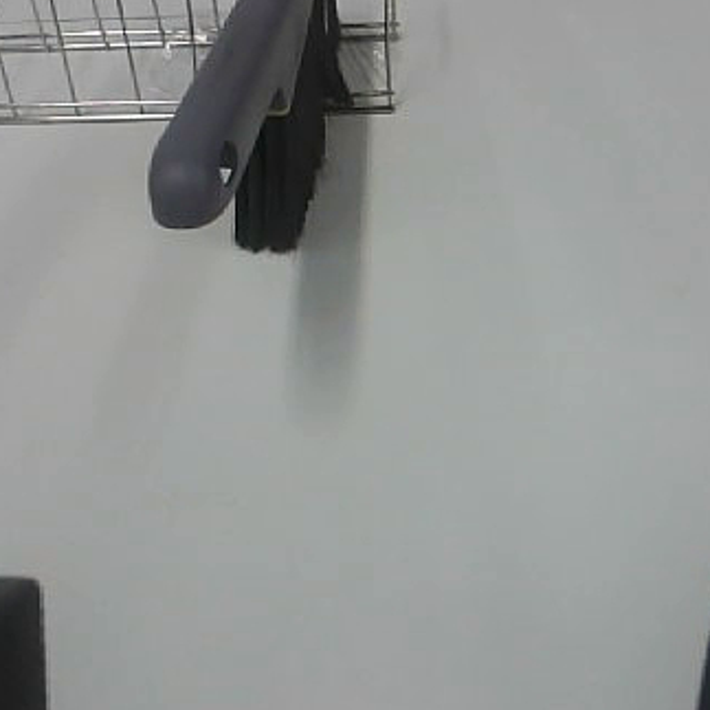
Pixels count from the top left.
<question>need to line up on the brush at column 251, row 67, how much each way</question>
<answer>left: 43 mm, up: 25 mm</answer>
<question>From the camera, how far is the brush at column 251, row 67?</question>
<answer>459 mm</answer>
